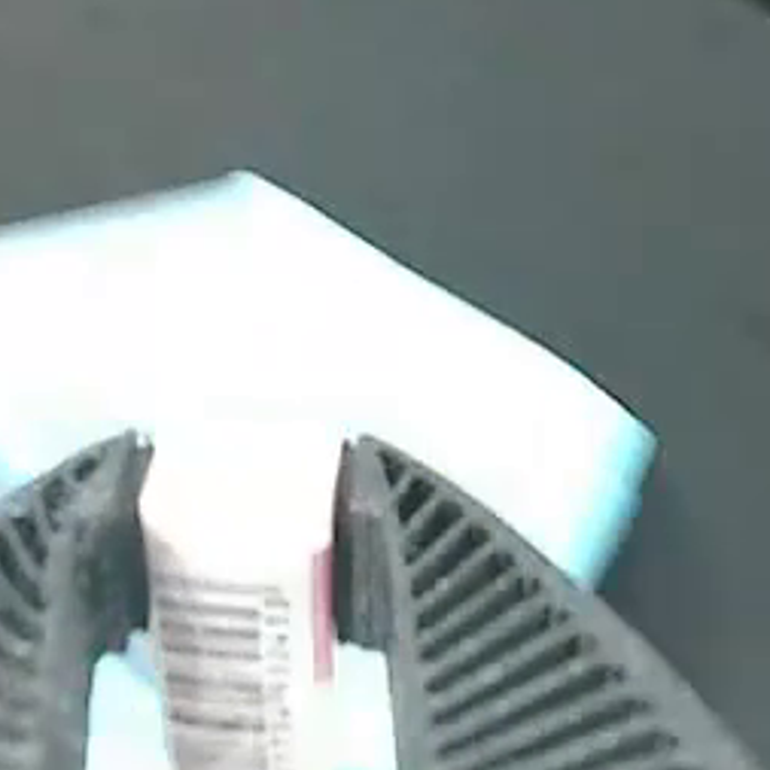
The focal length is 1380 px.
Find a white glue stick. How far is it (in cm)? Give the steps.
Position in the image: (238, 637)
Edge pixels: (160, 681), (334, 683)
Apparent size = sqrt((334 - 160)**2 + (683 - 681)**2) = 174 px
Physical size ~ 1.6 cm
Depth = focal length * physical size / apparent size = 1380 * 1.6 / 174 = 12.7 cm
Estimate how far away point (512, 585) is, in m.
0.107
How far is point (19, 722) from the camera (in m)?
0.093
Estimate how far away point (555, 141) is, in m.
0.419
